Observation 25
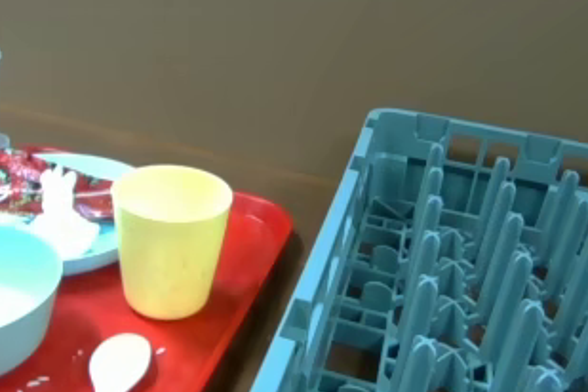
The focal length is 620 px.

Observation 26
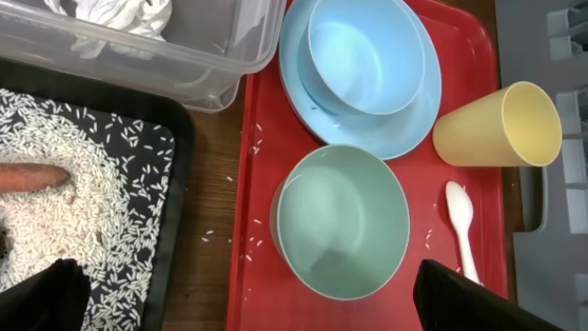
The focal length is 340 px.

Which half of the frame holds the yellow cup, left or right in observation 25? left
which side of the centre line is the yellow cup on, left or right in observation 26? right
